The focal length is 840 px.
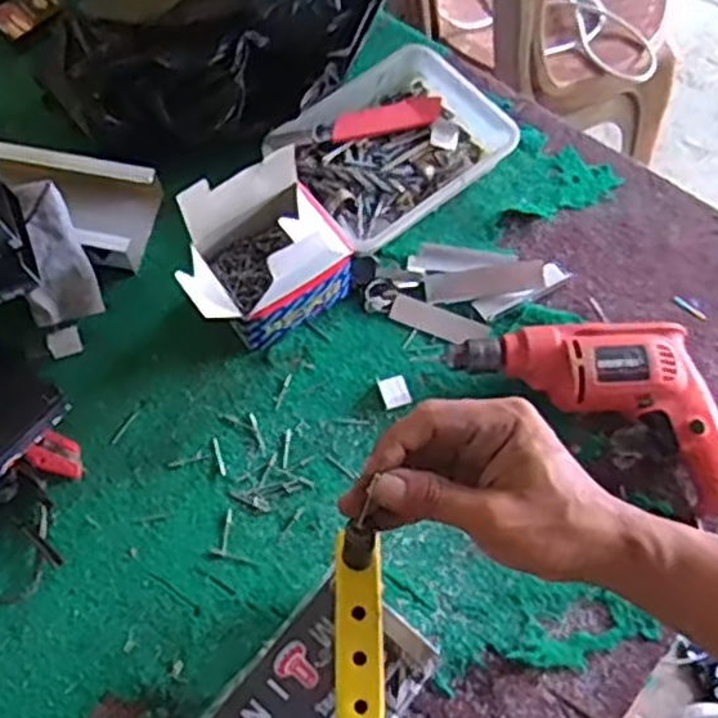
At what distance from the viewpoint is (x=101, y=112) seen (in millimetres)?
820

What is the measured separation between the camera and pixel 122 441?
29.81 inches

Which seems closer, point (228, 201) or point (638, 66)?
point (228, 201)

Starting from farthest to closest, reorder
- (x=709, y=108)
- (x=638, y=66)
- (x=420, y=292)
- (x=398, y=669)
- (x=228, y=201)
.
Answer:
1. (x=709, y=108)
2. (x=638, y=66)
3. (x=420, y=292)
4. (x=228, y=201)
5. (x=398, y=669)

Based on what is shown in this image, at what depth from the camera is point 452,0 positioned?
1292mm

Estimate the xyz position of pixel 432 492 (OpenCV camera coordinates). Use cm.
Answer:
(3.7, 6.8, 43.1)

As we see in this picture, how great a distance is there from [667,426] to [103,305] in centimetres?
52.3

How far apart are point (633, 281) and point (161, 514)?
511 mm

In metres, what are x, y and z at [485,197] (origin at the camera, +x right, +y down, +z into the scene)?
(0.130, -0.168, 0.880)

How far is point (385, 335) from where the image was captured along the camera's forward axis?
0.81 metres

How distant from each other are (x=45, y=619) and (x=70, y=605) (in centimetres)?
2.3

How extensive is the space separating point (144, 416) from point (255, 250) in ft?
0.63

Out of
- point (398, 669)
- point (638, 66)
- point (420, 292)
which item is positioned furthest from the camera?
point (638, 66)

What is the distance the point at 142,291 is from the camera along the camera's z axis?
0.82 meters

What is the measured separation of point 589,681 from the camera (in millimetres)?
687

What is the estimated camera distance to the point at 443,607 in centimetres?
70.7

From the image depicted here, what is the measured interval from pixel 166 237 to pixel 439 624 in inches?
18.07

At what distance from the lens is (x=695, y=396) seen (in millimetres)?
745

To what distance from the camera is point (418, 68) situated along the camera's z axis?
0.90 metres

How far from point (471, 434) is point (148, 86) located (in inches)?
22.04

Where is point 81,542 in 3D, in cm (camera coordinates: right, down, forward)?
(-24.4, 16.1, 71.9)

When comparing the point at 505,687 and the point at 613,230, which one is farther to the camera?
the point at 613,230

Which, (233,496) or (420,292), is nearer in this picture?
(233,496)
